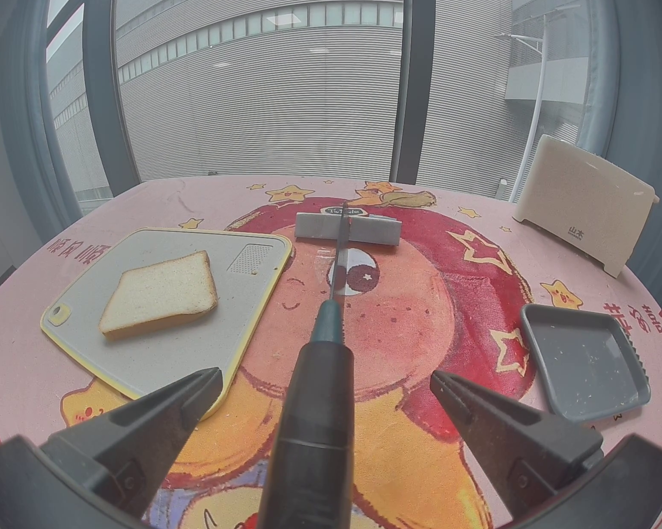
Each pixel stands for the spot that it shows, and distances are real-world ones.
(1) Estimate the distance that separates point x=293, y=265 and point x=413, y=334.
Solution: 12.2 centimetres
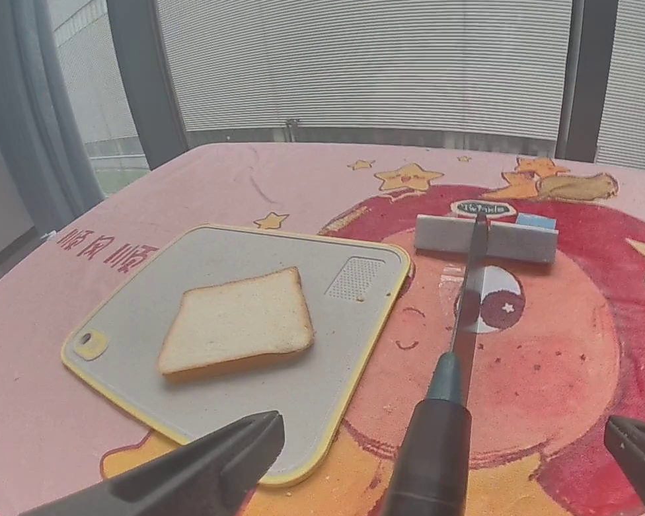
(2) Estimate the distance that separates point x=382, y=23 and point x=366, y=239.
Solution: 73.5 centimetres
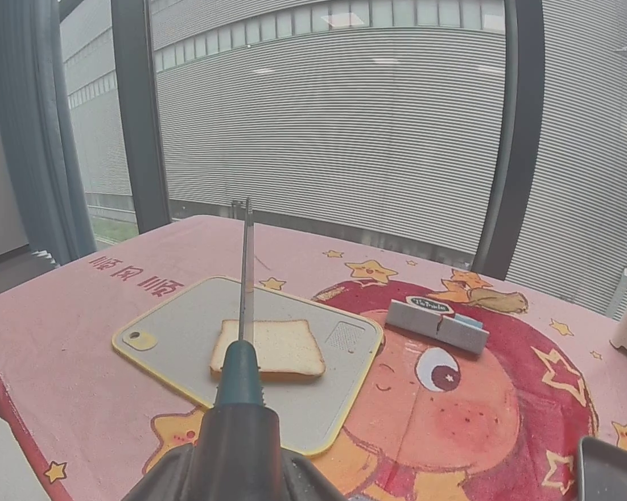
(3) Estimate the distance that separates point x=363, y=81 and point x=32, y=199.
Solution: 239.9 centimetres
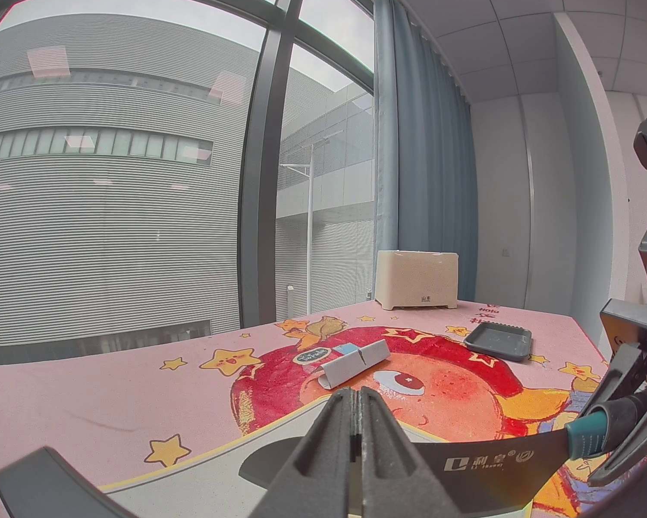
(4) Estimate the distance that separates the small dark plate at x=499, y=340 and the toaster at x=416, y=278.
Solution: 27.2 centimetres
